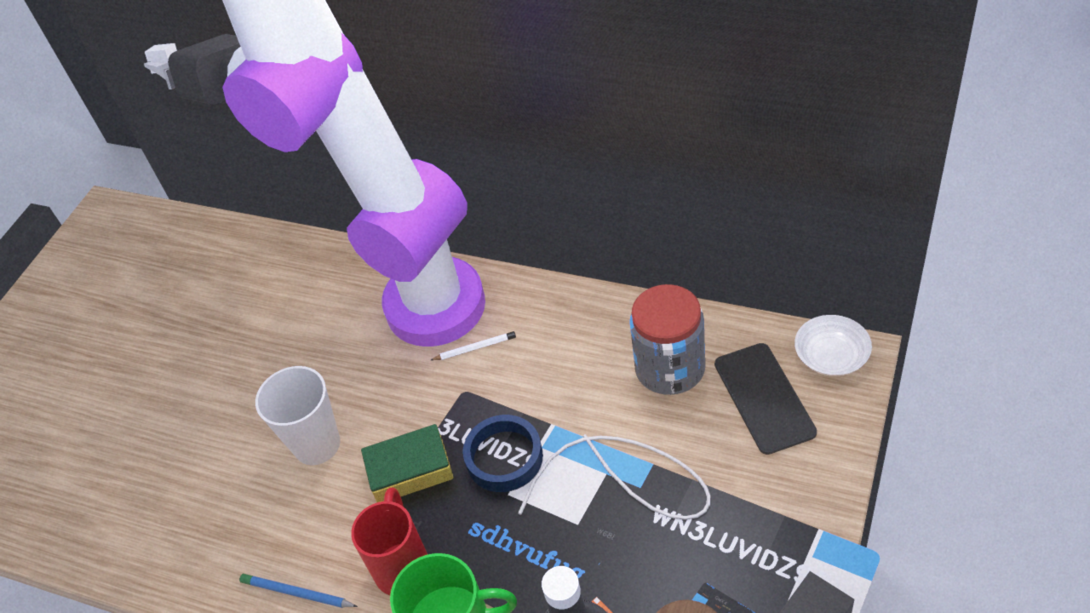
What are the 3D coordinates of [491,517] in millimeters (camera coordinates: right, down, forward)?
(-62, 245, 1294)

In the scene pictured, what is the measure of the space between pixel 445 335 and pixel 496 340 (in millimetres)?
67

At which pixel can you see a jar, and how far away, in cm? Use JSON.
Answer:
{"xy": [668, 339], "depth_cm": 128.2}

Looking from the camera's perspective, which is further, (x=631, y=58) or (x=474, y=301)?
(x=474, y=301)

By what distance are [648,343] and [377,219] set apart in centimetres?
35.1

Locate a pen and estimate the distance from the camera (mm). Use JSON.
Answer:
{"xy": [295, 591], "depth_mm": 1255}

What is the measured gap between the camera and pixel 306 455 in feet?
4.430

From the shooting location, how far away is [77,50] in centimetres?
293.2

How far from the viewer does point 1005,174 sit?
270.3 cm

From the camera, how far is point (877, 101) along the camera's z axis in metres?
1.278

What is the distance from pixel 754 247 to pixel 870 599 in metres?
0.889

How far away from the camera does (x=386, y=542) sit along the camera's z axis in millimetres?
1270

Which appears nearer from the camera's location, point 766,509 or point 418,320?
point 766,509

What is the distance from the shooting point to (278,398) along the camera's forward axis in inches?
53.12

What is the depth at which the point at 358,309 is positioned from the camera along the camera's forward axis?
1.525 meters

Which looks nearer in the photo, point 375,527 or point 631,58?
point 375,527

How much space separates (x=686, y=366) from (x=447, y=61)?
513 millimetres

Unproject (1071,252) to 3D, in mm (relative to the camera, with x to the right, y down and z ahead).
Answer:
(1199, -123, 2529)

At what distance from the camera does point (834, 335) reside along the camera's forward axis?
4.557ft
